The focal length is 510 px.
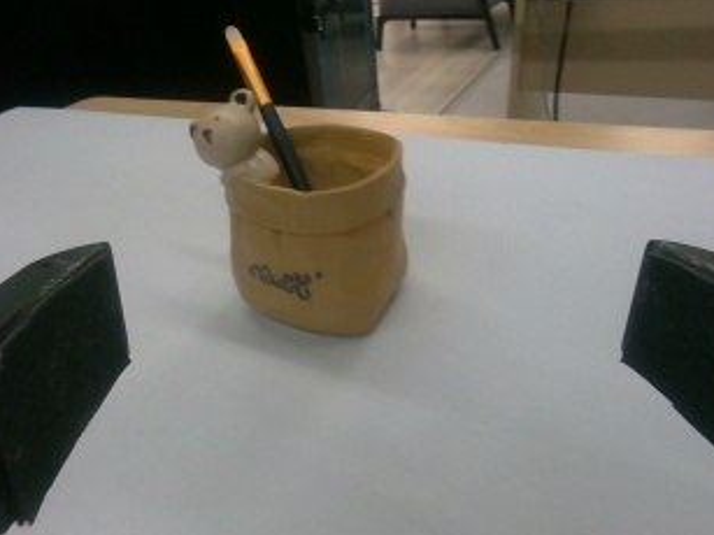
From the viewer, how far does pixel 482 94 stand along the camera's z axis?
248.2cm

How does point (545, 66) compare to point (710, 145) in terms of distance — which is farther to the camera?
point (545, 66)

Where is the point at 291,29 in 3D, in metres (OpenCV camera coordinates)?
(-0.191, -0.697, 1.473)

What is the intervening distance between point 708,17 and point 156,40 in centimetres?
143.9

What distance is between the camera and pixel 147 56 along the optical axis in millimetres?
1472

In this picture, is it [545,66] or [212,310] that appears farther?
[545,66]

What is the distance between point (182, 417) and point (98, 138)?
0.39 meters

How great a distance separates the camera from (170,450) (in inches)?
7.63

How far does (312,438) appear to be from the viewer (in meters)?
0.19

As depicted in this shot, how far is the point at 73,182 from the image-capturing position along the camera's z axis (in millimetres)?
414

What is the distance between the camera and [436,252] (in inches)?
11.16

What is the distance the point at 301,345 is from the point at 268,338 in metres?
0.02

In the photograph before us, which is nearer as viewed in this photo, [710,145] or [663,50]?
[710,145]

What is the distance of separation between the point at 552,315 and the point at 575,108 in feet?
7.04

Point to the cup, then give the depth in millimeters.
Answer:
[317, 243], 203 millimeters

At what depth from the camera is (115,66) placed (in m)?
1.44

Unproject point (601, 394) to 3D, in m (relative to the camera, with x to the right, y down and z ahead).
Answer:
(0.093, 0.049, 0.196)

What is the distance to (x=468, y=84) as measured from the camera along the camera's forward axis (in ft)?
8.57
